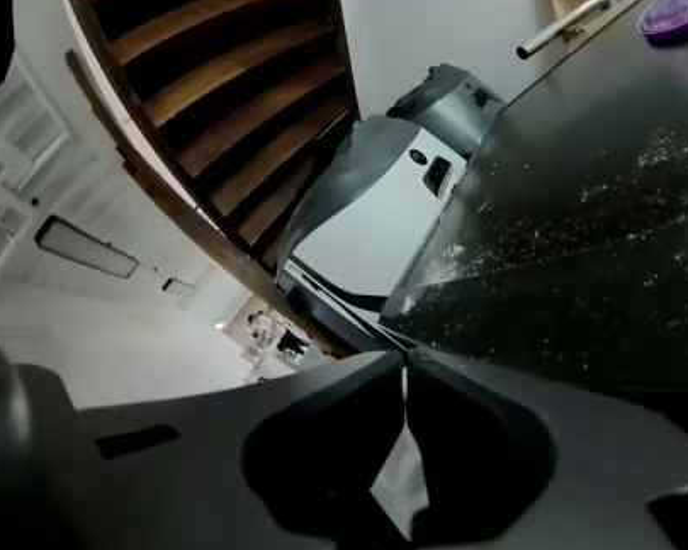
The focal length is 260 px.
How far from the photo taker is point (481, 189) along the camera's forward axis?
10.57 inches

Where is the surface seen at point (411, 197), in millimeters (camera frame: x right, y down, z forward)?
(139, -161, 505)

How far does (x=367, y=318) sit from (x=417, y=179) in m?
0.373

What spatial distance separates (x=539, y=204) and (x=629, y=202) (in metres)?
0.078

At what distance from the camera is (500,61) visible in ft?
2.778

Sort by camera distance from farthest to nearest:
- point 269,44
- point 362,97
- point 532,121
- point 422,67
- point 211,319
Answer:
point 211,319
point 362,97
point 422,67
point 269,44
point 532,121

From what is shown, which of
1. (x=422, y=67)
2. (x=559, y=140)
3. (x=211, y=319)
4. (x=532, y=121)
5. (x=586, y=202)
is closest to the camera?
(x=586, y=202)

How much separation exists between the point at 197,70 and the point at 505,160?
4.218ft

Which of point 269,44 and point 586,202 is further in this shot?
point 269,44

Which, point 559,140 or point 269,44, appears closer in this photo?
point 559,140

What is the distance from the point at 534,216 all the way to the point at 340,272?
1.578 feet

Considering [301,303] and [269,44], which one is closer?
[301,303]

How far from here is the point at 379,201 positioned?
0.493 metres

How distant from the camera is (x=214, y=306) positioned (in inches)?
183.55

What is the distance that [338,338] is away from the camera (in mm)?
1594

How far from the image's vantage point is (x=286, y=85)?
1.200 meters

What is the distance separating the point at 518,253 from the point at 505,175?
138 millimetres

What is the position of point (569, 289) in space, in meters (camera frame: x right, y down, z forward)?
(0.106, 0.012, 0.095)

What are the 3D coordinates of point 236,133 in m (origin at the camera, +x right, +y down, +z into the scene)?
(-0.548, -0.655, 1.123)

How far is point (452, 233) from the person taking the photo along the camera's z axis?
0.884 ft

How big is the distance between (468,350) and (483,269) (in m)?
0.069

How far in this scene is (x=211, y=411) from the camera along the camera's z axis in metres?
0.064

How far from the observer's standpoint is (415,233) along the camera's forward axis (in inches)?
19.60
